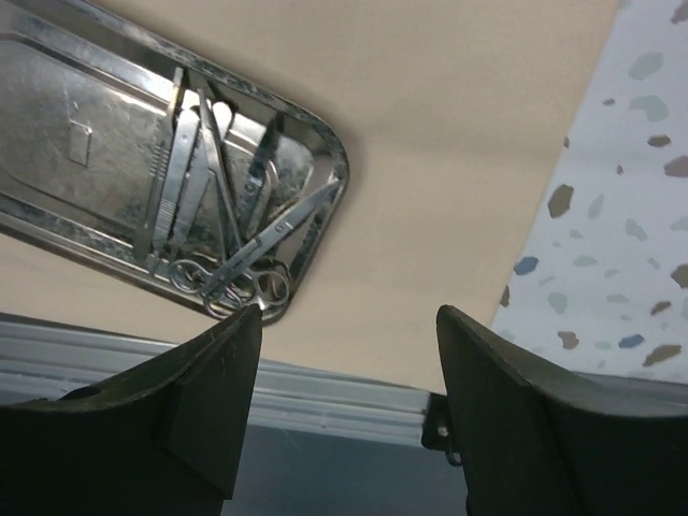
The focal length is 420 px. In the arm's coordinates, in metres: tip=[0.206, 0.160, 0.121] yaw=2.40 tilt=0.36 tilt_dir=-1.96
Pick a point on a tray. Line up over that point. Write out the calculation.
Tray: at (87, 81)
Going straight down, the gripper lands at: (375, 195)
Error right in the picture ~ -0.157 m
Error up in the picture ~ 0.061 m
Picture right, in the arm's axes = (cos(yaw), sin(yaw)) = (cos(2.40), sin(2.40)) = (-0.737, 0.675)
Picture up, in the arm's axes = (-sin(yaw), cos(yaw)) = (-0.675, -0.737)
Move = error right * picture right + error up * picture up = -0.157 * (-0.737, 0.675) + 0.061 * (-0.675, -0.737) = (0.075, -0.151) m
Goal = tip + move = (0.206, 0.160) + (0.075, -0.151) = (0.281, 0.009) m
Length of the move = sqrt(0.075**2 + (-0.151)**2) = 0.169 m
Lined up to begin with (within 0.02 m)? 0.169 >= 0.02, so no
